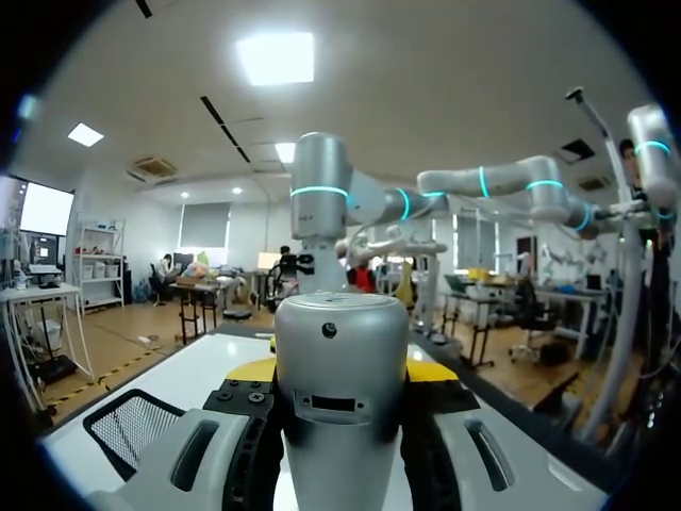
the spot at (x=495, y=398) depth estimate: 0.276 meters
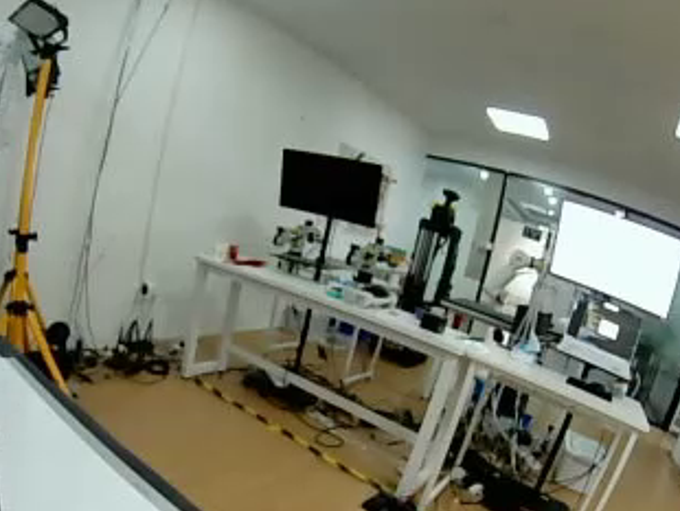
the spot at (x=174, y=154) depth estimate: 2.915 meters
